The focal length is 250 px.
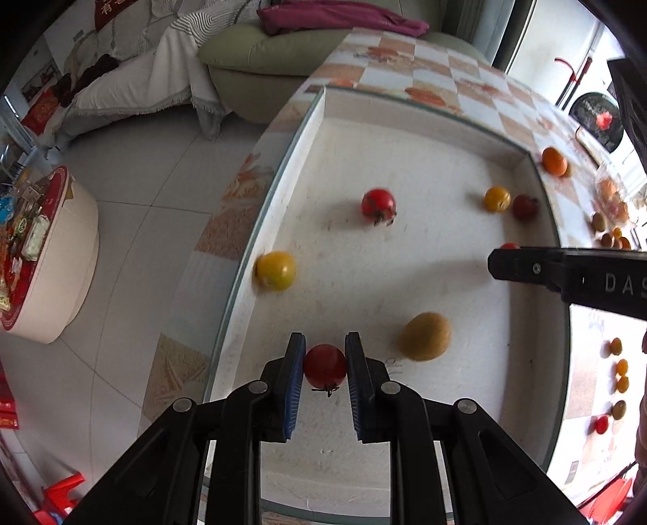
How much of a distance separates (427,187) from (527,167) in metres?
0.120

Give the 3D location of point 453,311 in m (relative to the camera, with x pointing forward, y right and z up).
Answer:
(0.140, 0.079, -0.022)

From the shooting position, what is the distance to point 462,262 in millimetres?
152

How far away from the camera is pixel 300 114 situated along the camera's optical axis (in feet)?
0.686

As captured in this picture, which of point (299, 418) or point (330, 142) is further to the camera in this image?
point (330, 142)

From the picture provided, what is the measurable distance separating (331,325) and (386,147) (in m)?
0.154

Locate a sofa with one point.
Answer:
(259, 61)

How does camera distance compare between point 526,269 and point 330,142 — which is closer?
point 526,269

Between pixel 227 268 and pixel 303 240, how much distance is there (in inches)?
2.09

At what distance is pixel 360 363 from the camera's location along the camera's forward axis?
92mm

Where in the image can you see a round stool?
(49,259)

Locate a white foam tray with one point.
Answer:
(320, 121)

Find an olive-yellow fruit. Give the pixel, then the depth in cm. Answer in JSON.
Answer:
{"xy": [425, 336], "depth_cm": 11.1}

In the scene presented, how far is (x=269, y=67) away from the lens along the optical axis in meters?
0.575

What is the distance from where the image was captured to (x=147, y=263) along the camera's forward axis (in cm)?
77.3

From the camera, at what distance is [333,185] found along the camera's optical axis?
0.172 metres

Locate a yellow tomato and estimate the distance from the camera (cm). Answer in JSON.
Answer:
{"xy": [275, 269], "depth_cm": 13.0}

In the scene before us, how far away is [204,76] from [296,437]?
1.131m

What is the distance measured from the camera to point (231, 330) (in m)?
0.113

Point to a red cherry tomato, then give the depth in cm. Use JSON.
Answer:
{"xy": [324, 364], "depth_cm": 10.3}

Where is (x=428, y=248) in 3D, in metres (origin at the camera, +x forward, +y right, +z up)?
(0.155, 0.067, 0.018)

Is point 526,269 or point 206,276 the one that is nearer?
point 526,269

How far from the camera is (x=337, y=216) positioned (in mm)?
162
